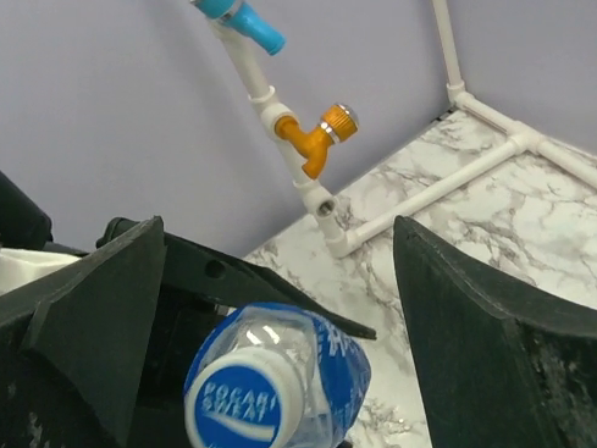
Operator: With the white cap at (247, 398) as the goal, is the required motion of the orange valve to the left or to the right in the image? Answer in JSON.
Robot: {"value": "left"}
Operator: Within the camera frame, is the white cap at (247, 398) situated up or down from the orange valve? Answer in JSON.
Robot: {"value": "down"}
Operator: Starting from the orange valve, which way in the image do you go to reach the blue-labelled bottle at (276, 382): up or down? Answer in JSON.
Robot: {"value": "down"}
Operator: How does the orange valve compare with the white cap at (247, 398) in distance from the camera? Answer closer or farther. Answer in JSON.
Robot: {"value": "farther"}
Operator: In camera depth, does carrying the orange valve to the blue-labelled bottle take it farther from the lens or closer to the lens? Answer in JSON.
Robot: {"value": "closer"}
